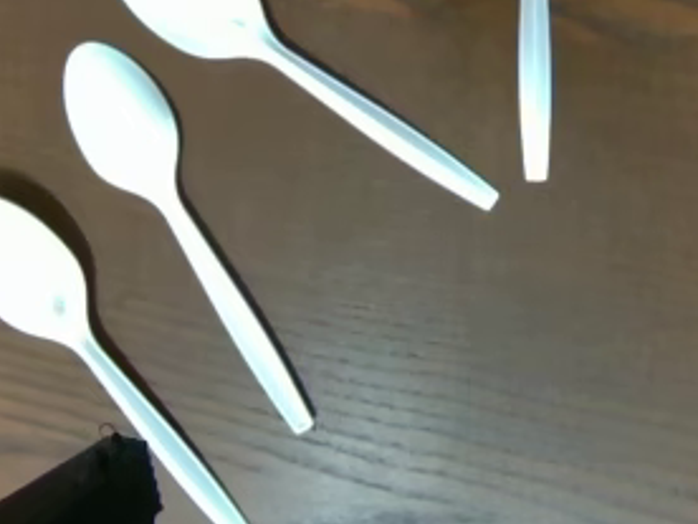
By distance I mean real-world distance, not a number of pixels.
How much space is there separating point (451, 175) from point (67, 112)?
14.9 cm

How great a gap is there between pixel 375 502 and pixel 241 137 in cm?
14.8

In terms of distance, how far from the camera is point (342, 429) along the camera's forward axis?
0.32 metres

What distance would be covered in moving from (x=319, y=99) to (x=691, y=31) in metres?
0.14

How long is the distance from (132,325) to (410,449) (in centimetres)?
11.7

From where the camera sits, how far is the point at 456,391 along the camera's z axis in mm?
314

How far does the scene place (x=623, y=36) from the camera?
0.952ft

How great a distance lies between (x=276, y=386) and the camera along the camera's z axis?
32.2cm

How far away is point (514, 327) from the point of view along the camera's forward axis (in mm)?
308

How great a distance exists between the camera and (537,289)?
12.01 inches

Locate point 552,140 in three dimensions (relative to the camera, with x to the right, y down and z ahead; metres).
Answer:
(0.076, -0.045, 0.298)

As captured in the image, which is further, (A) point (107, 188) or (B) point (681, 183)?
(A) point (107, 188)

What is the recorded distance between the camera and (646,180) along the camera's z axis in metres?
0.29

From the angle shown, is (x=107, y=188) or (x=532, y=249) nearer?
(x=532, y=249)

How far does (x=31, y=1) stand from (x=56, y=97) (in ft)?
0.12

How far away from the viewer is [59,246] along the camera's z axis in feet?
1.05

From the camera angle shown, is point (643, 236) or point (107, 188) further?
point (107, 188)

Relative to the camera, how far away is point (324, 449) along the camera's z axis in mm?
324

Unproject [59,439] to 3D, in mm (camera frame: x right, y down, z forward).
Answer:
(-111, 68, 338)

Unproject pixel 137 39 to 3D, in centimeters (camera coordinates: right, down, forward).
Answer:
(-8.0, -8.5, 31.7)

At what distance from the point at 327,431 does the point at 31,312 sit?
0.394 feet
